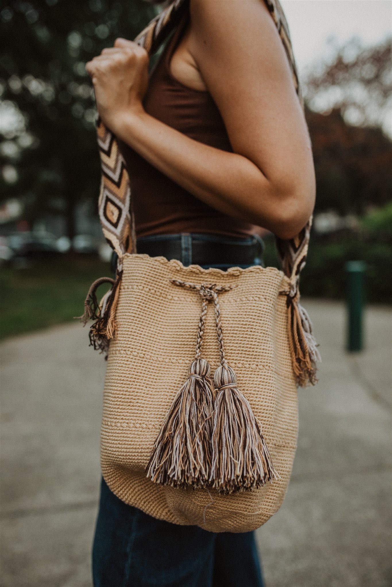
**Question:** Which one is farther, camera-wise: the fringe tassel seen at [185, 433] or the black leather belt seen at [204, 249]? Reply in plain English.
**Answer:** Of the fringe tassel seen at [185, 433] and the black leather belt seen at [204, 249], the more distant from the viewpoint is the black leather belt.

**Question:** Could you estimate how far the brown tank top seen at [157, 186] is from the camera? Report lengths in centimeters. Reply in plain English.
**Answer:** The brown tank top seen at [157, 186] lies at roughly 80.6 centimeters from the camera.

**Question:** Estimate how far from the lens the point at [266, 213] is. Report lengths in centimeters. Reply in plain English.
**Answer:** The point at [266, 213] sits 73.7 centimeters from the camera.

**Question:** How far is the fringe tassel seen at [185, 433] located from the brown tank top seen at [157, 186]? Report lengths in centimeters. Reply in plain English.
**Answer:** Between the fringe tassel seen at [185, 433] and the brown tank top seen at [157, 186], the distance is 30.7 centimeters.

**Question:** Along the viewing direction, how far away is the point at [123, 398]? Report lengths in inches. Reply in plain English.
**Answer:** Measured from the camera, the point at [123, 398] is 27.7 inches away.

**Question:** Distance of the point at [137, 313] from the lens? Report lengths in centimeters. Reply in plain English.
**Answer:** The depth of the point at [137, 313] is 72.9 centimeters.

